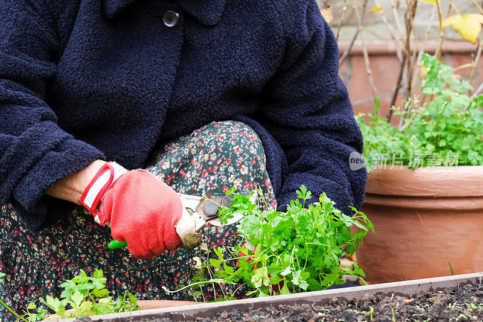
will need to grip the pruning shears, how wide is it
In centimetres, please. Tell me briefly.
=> The pruning shears are roughly 7 centimetres across.
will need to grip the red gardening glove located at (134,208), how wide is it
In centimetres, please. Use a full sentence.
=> The red gardening glove located at (134,208) is roughly 10 centimetres across.
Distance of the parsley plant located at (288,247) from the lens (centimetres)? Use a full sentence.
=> Looking through the camera, the parsley plant located at (288,247) is about 94 centimetres away.
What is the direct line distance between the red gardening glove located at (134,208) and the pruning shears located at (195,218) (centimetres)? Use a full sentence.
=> The estimated distance from the pruning shears located at (195,218) to the red gardening glove located at (134,208) is 8 centimetres.
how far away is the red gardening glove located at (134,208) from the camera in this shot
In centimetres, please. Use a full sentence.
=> The distance from the camera to the red gardening glove located at (134,208) is 96 centimetres.
